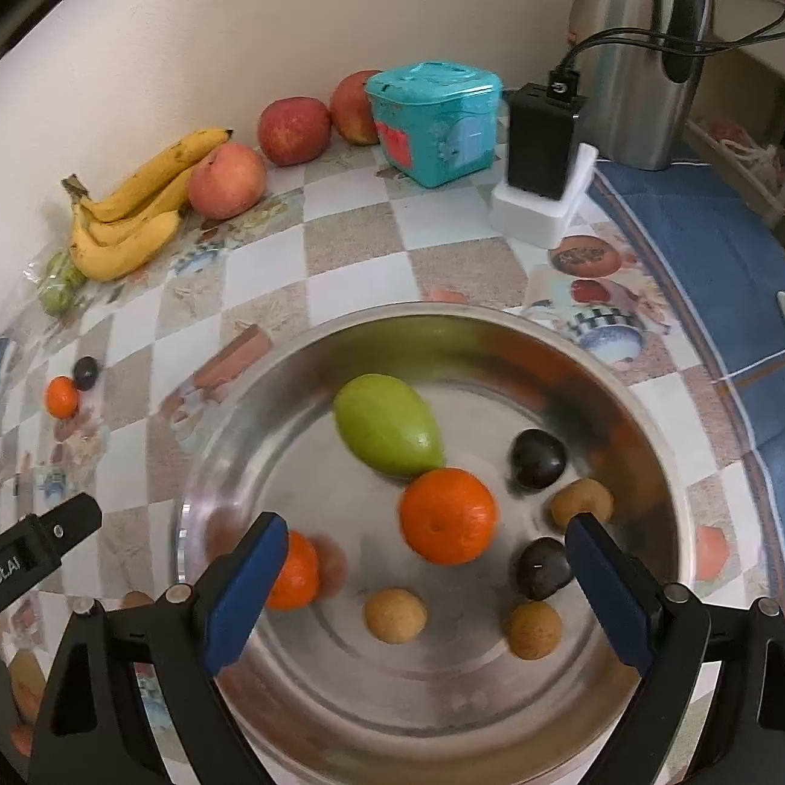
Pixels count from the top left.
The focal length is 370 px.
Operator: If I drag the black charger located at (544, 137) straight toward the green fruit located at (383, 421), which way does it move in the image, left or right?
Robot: Left.
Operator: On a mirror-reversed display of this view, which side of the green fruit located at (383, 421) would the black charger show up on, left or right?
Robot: Left.
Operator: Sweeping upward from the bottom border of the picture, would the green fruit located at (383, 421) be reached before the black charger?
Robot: Yes.
